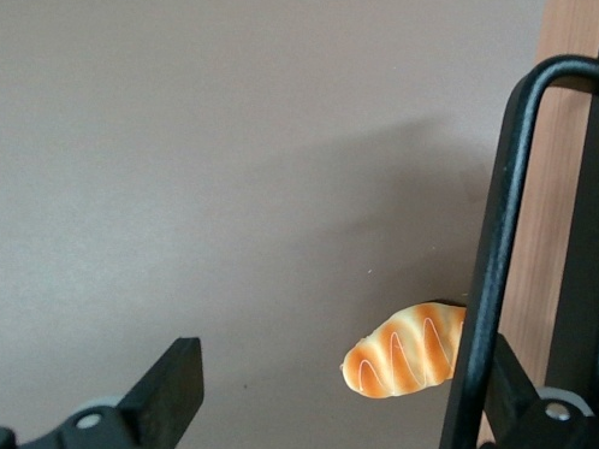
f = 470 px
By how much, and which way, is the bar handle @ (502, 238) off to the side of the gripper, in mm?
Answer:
right: 49 millimeters
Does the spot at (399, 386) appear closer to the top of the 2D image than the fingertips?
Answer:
no
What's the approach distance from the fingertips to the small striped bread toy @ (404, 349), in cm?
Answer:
around 17.0 centimeters
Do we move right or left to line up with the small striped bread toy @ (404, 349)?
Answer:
right
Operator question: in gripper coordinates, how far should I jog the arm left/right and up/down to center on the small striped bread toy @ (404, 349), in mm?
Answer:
right: 39 millimeters, down: 111 millimeters
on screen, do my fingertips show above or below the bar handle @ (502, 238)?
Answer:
below
